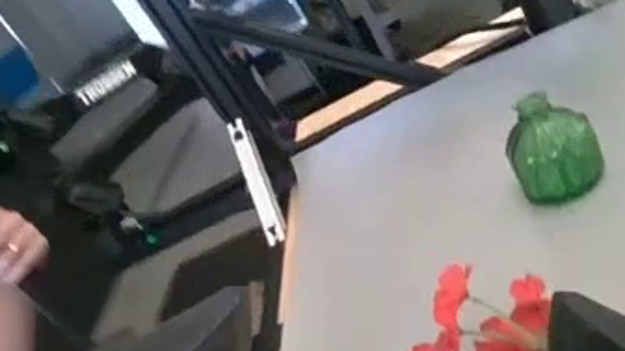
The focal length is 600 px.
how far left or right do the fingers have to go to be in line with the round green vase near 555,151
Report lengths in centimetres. 14.1 centimetres to the right
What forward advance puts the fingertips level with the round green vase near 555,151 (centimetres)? 33.4 centimetres
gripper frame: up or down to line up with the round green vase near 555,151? down
